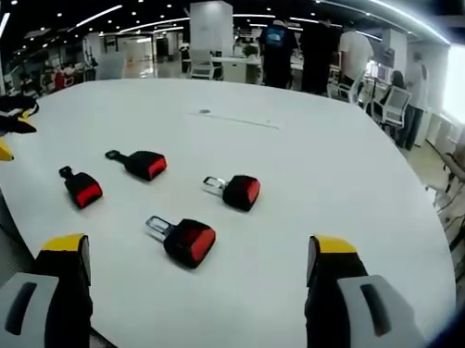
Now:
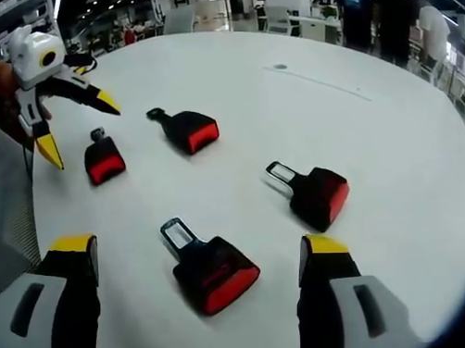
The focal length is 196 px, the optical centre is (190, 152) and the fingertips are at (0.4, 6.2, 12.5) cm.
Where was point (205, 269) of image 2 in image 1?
[183, 235]
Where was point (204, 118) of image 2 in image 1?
[155, 154]
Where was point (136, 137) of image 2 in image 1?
[101, 173]
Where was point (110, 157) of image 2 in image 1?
[90, 186]
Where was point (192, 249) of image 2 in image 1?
[171, 229]
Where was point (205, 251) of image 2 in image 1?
[178, 228]
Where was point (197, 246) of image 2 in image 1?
[172, 228]
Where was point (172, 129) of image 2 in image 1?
[132, 164]
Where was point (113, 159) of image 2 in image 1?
[93, 187]
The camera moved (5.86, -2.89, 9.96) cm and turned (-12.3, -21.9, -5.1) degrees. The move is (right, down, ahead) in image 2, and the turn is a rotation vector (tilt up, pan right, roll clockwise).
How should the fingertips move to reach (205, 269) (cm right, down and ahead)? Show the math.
Same point in image 1: (183, 235)
Lens distortion: too large to triangulate
Estimated depth ≈ 12.0 cm
Right of the camera ≈ 1.0 cm
Down from the camera ≈ 8.3 cm
Offset = (right, down, depth) − fingertips = (1.0, 8.3, 12.0) − (0.4, 6.2, 12.5) = (0.6, 2.1, -0.5) cm
Would closing now pinch that exact spot? no
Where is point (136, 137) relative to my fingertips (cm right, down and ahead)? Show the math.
Same point in image 1: (101, 173)
Lens distortion: too large to triangulate
Estimated depth ≈ 31.7 cm
Right of the camera ≈ -9.0 cm
Down from the camera ≈ -2.5 cm
Offset = (right, down, depth) − fingertips = (-9.0, -2.5, 31.7) − (0.4, 6.2, 12.5) = (-9.4, -8.7, 19.2) cm
Would closing now pinch that exact spot? no
